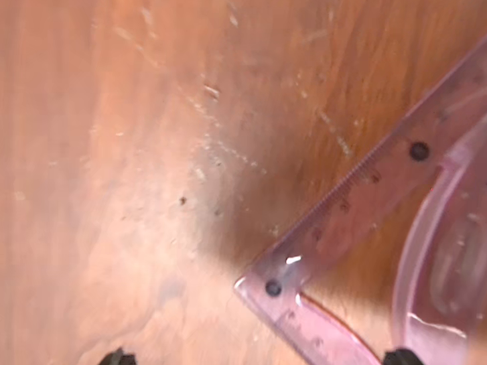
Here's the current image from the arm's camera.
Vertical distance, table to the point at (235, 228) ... 0.0 cm
